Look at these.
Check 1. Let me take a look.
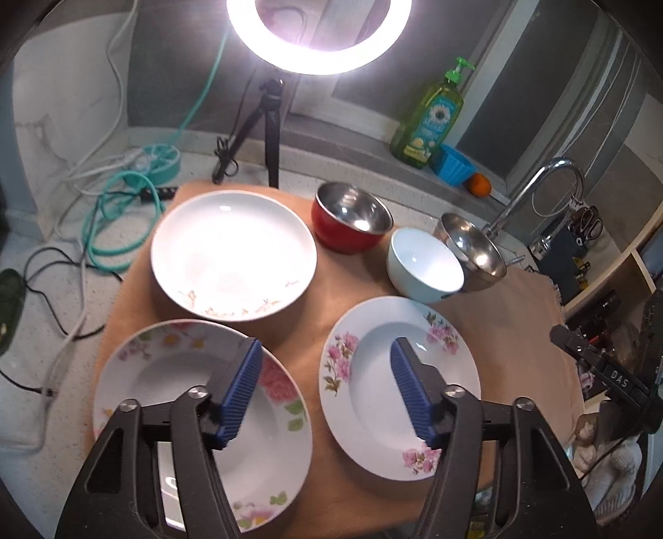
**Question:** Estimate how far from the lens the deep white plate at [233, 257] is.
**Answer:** 10.8 in

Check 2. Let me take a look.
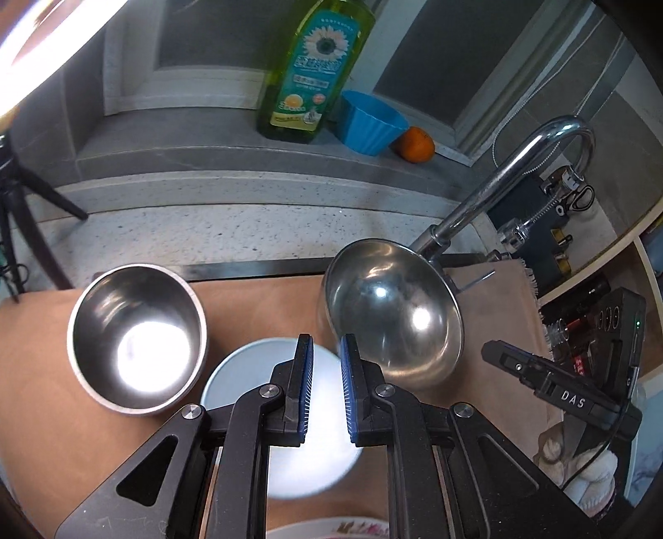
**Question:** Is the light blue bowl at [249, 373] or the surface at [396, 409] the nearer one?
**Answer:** the surface at [396, 409]

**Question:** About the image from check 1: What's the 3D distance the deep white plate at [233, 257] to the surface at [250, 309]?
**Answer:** 2.8 in

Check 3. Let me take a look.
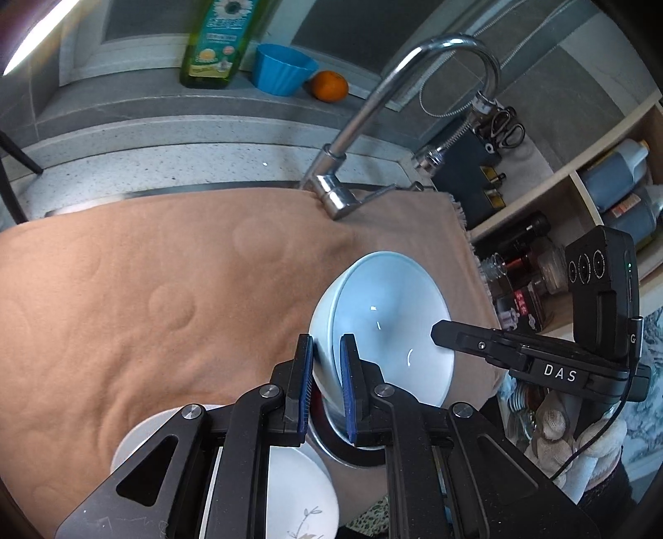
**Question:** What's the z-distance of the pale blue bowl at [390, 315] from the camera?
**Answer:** 6.7 in

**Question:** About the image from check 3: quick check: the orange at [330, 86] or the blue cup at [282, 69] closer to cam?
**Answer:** the blue cup

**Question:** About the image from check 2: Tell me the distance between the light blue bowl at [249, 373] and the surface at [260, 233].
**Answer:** 8.0 in

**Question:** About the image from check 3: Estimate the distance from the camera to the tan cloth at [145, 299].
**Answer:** 7.6 in

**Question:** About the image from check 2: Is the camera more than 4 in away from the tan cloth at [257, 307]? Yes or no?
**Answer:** yes

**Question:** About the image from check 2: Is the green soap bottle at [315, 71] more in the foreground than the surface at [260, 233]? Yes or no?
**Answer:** yes

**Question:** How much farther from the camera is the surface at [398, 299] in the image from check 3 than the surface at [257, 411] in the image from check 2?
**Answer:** 4.0 in

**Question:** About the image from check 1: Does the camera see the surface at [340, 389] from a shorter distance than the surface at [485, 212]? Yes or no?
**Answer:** yes

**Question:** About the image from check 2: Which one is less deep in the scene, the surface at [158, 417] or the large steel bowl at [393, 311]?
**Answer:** the surface at [158, 417]

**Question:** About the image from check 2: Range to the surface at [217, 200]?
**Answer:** 12.0 in

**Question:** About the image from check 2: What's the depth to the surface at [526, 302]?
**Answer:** 16.4 in

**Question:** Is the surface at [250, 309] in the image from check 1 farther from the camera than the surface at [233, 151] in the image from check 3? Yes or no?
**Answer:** no

